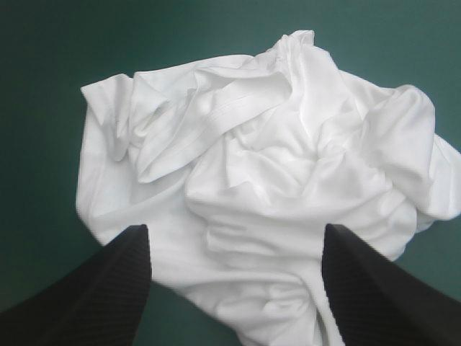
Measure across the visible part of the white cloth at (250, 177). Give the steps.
Real span ≈ 24.6 cm
Edge pixels: (172, 288), (333, 62)
Apparent span = √((333 − 172)² + (288 − 62)²) = 277 px
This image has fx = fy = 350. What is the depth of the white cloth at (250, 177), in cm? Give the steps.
Depth = focal length × real span / apparent span = 350 × 24.6 / 277 = 31.1 cm
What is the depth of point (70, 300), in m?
0.07
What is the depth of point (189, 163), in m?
0.32
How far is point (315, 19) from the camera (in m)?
0.39
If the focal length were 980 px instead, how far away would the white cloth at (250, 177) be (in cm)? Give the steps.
Depth = focal length × real span / apparent span = 980 × 24.6 / 277 = 87.0 cm
